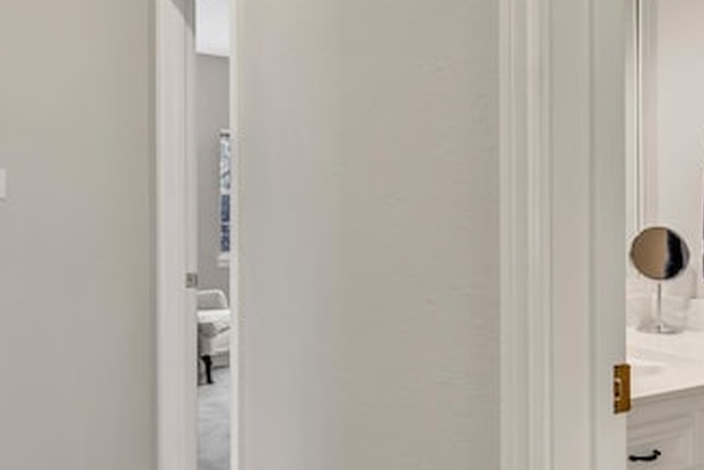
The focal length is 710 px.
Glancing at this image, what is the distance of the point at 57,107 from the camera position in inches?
101

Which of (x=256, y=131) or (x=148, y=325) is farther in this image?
(x=148, y=325)

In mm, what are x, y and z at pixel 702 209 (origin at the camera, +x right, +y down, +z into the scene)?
(1070, -78, 2198)

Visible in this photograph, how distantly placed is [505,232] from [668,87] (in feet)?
5.80

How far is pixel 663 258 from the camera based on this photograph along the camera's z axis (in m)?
2.14

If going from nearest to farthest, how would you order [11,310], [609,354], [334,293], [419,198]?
[609,354]
[419,198]
[334,293]
[11,310]

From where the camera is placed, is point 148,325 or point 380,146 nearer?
point 380,146

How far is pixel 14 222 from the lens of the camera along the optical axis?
2.51 m

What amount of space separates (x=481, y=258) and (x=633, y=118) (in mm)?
1680

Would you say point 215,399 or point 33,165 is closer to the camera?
point 33,165

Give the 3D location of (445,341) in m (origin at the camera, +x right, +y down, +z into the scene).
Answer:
(0.12, 0.14, 0.96)

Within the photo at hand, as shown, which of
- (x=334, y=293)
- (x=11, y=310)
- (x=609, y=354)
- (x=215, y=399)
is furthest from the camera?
(x=215, y=399)

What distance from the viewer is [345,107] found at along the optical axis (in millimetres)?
1214

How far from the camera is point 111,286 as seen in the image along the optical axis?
2.68 m

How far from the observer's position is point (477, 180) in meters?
0.89

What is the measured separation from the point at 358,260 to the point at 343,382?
22 centimetres

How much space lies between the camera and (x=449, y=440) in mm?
955

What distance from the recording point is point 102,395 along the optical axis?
8.73ft

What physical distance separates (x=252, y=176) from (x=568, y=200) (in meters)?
0.98

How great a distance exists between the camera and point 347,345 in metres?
1.21

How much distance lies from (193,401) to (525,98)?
211 centimetres

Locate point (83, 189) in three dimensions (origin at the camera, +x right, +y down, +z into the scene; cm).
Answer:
(-101, -17, 262)

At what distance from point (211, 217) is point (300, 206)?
16.8 feet
